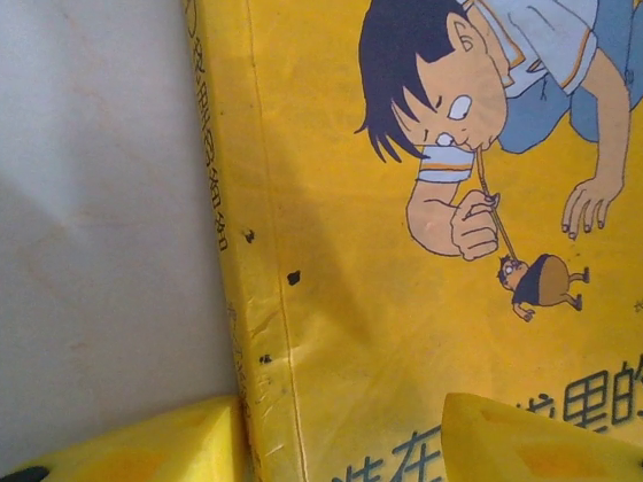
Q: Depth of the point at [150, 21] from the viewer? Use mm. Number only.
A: 81
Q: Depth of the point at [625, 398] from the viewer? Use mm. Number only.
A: 123
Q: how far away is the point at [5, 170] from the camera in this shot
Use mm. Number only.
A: 74
